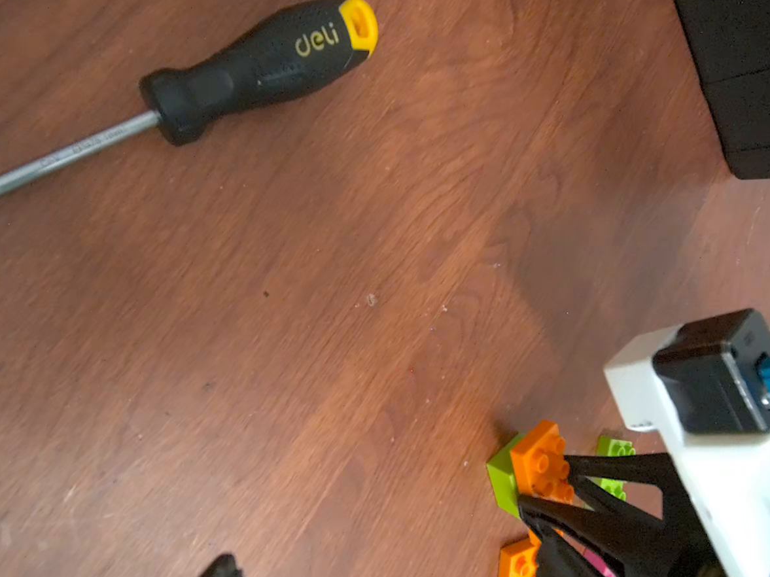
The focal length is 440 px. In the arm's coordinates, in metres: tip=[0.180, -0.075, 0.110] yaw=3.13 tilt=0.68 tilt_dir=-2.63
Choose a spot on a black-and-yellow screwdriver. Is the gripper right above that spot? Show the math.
Black-and-yellow screwdriver: pixel (253, 68)
Going straight down, the gripper lands at: (248, 406)
Offset right in the picture ≈ 0.002 m
Offset up in the picture ≈ 0.118 m
Picture right, in the arm's axes = (cos(yaw), sin(yaw)) = (cos(3.13), sin(3.13)) = (-1.000, 0.012)
Picture up, in the arm's axes = (-sin(yaw), cos(yaw)) = (-0.012, -1.000)
Move = offset right × picture right + offset up × picture up = 0.002 × (-1.000, 0.012) + 0.118 × (-0.012, -1.000) = (-0.003, -0.118) m
Goal = tip + move = (0.180, -0.075) + (-0.003, -0.118) = (0.177, -0.193) m
Length of the move = √((-0.003)² + (-0.118)²) = 0.118 m
Lined up (within 0.02 m)? 0.118 ≥ 0.02, so no
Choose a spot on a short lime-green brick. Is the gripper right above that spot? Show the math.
Short lime-green brick: pixel (499, 476)
Going straight down, the gripper lands at: (248, 406)
Offset right in the picture ≈ 0.139 m
Offset up in the picture ≈ -0.066 m
Picture right, in the arm's axes = (cos(yaw), sin(yaw)) = (cos(3.13), sin(3.13)) = (-1.000, 0.012)
Picture up, in the arm's axes = (-sin(yaw), cos(yaw)) = (-0.012, -1.000)
Move = offset right × picture right + offset up × picture up = 0.139 × (-1.000, 0.012) + (-0.066) × (-0.012, -1.000) = (-0.138, 0.068) m
Goal = tip + move = (0.180, -0.075) + (-0.138, 0.068) = (0.042, -0.007) m
Length of the move = √((-0.138)² + 0.068²) = 0.154 m
Lined up (within 0.02 m)? 0.154 ≥ 0.02, so no
